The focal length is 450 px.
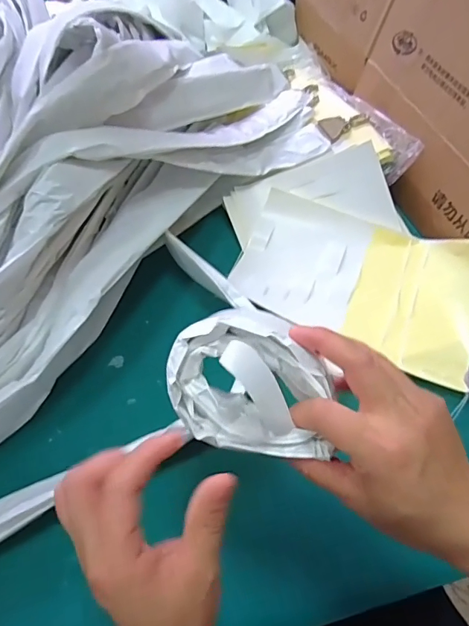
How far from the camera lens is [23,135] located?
421 millimetres

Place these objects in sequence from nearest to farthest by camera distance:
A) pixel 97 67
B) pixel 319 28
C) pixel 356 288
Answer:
1. pixel 97 67
2. pixel 356 288
3. pixel 319 28

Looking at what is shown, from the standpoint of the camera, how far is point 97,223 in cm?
50.1

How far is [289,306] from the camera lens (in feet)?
1.648

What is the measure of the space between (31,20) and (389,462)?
735 millimetres

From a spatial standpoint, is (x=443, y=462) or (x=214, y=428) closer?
(x=443, y=462)

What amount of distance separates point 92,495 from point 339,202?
468 mm

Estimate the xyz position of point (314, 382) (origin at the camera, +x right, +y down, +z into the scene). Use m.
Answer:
(0.046, 0.040, 0.259)

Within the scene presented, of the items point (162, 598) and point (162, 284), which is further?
point (162, 284)

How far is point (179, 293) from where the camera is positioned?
1.732 feet

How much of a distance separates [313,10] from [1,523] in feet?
2.637

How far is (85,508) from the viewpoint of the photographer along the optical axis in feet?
0.743

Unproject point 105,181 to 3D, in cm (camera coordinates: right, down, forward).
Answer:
(-13.1, -13.3, 45.7)

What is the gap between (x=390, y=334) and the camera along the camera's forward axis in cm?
49.3

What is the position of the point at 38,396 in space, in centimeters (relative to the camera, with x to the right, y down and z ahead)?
(-19.5, 8.3, 44.7)

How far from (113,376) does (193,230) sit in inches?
8.28

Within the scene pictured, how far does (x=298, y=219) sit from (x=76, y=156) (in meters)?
0.275

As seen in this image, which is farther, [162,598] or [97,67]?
[97,67]

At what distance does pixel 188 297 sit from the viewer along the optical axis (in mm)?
526

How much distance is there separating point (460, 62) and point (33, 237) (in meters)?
0.490

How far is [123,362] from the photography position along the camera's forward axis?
0.482m

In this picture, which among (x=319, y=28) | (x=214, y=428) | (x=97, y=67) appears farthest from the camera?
(x=319, y=28)

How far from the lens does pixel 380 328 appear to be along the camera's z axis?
499 mm
